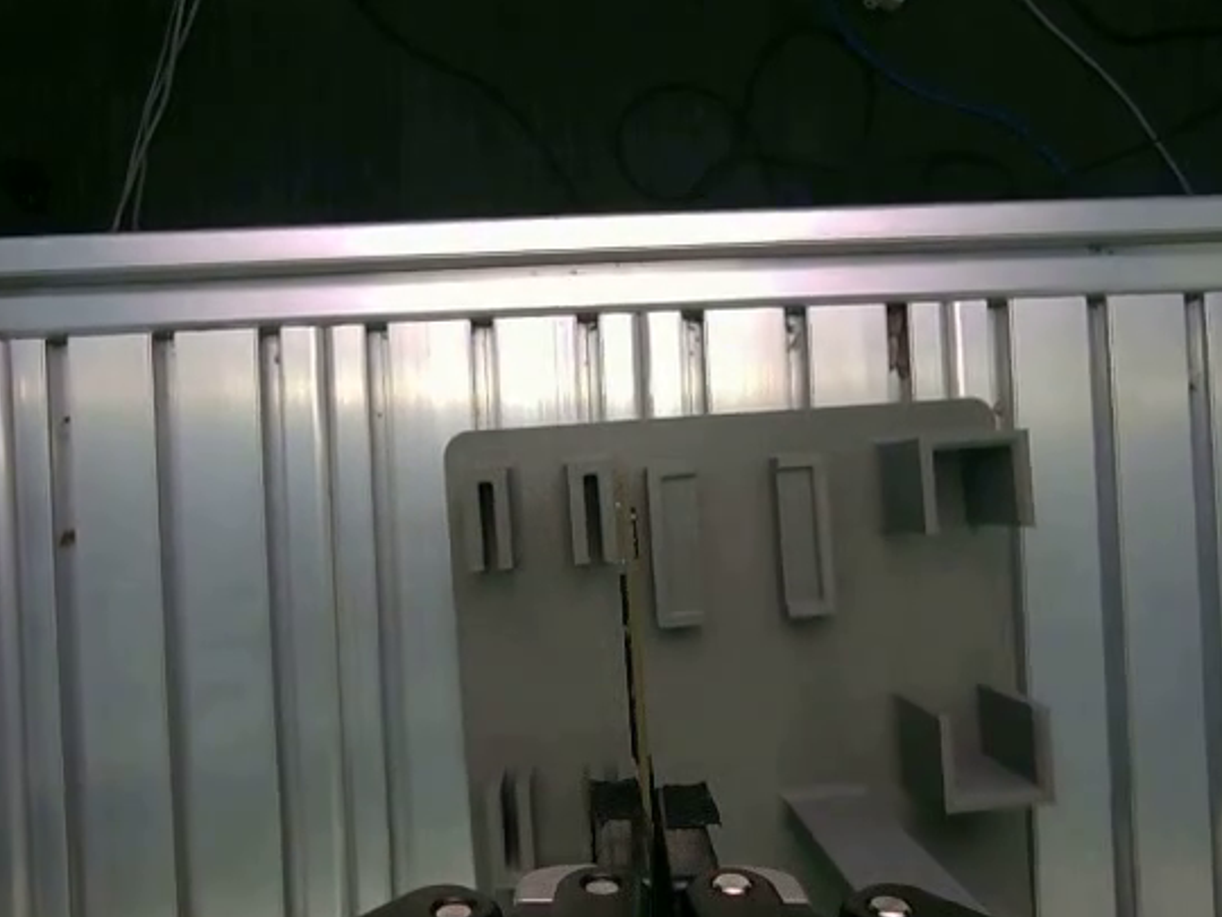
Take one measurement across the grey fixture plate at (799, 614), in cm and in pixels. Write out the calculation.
Physical span ≈ 20.9 cm
Edge pixels: (462, 660), (1017, 660)
Span in the image = 1017 - 462 = 555 px
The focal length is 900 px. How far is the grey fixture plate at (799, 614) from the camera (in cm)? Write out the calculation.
Distance = focal length * physical span / span in the image = 900 * 20.9 / 555 = 33.9 cm
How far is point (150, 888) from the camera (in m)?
0.331
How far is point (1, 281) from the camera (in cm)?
33.2
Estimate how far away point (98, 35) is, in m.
1.176
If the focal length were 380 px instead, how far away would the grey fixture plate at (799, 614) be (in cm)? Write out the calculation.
Distance = focal length * physical span / span in the image = 380 * 20.9 / 555 = 14.3 cm
